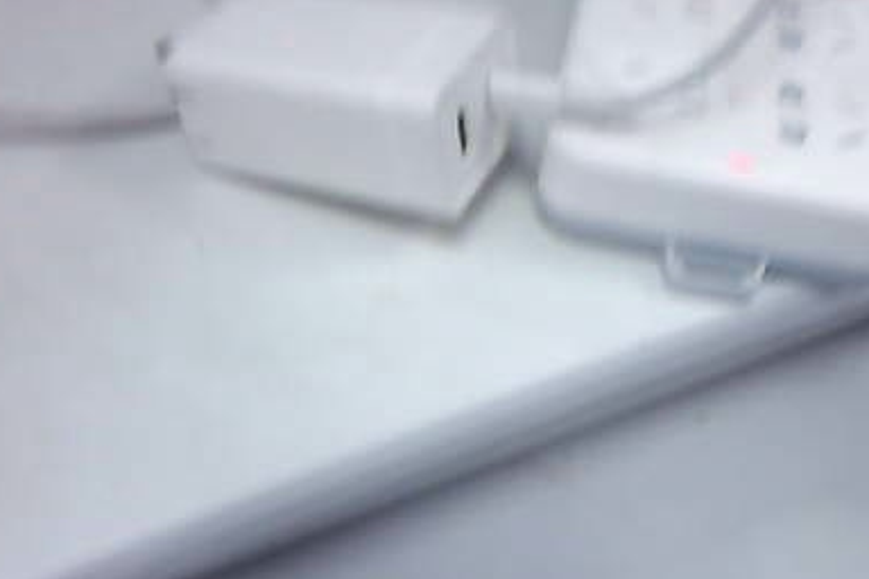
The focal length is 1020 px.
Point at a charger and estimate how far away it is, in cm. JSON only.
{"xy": [345, 96], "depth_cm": 21.5}
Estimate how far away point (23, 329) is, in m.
0.205
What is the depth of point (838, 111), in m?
0.245
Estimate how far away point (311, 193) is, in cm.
24.1
